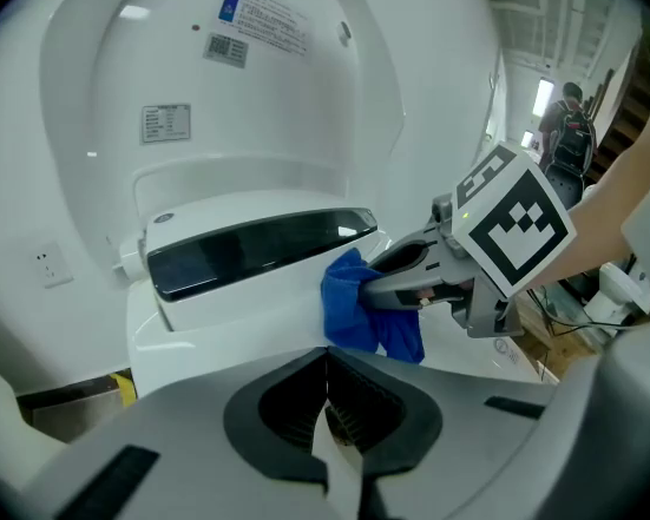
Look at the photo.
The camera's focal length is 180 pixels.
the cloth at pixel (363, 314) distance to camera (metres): 0.175
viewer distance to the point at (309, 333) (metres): 0.165
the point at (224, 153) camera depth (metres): 0.163
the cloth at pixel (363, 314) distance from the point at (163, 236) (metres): 0.199
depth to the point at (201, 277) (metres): 0.121
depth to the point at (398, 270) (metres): 0.163
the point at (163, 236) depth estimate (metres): 0.121
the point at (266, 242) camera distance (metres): 0.160
